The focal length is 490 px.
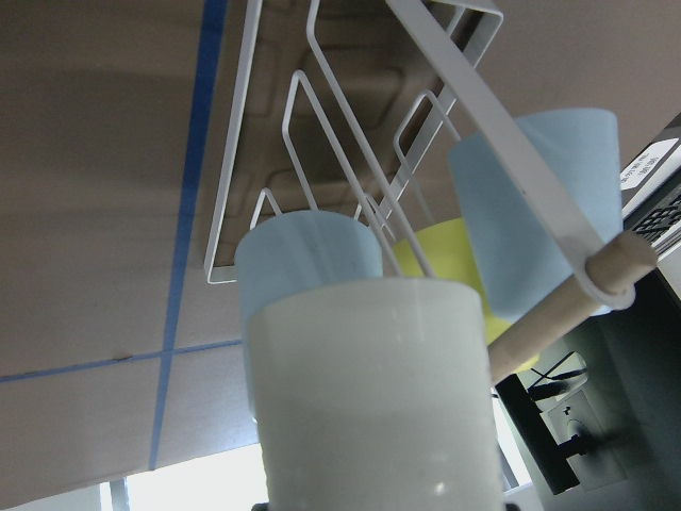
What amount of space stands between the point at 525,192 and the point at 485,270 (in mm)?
65

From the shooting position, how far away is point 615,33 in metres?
0.314

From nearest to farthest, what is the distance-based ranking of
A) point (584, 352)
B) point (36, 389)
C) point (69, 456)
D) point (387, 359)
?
1. point (387, 359)
2. point (36, 389)
3. point (69, 456)
4. point (584, 352)

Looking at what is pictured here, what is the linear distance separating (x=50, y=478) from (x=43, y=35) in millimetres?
629

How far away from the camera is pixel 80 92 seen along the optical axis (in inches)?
8.90

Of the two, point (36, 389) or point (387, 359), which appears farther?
point (36, 389)

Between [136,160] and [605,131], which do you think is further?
[136,160]

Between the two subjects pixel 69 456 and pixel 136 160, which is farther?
pixel 69 456

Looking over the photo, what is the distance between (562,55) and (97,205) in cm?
30.1

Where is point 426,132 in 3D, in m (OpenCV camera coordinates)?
(0.054, -0.078, 0.317)

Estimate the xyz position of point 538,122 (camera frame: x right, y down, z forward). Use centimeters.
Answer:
(8.0, -5.3, 19.8)

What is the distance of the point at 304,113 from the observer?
0.280 m

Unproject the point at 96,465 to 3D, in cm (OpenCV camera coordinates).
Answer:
(-32.5, 28.1, 65.1)

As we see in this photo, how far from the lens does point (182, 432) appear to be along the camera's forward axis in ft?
2.165

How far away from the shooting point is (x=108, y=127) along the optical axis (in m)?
0.246

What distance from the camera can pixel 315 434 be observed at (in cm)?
10.8

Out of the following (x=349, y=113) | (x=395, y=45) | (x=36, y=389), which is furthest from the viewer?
(x=36, y=389)

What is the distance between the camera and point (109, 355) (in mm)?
428

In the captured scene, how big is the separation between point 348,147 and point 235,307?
19.4 cm

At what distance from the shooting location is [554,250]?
7.58 inches

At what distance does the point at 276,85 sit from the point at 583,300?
0.602 ft

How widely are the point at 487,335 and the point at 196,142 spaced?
7.31 inches

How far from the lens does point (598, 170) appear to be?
20.3 centimetres
